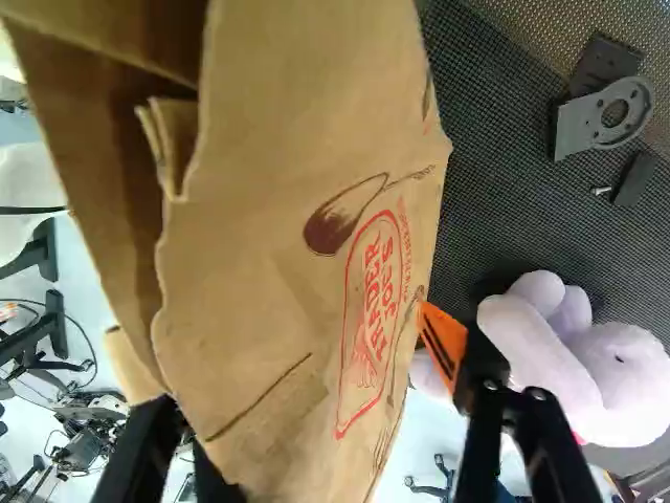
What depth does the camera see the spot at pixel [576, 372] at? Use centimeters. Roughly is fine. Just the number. 24
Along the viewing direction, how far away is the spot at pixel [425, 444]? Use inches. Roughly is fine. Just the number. 66
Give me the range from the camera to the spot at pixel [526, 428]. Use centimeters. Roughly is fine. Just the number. 11
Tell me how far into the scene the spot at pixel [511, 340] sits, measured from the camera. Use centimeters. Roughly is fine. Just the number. 30
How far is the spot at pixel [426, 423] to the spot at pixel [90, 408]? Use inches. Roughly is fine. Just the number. 89
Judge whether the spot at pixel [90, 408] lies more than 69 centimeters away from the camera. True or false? True
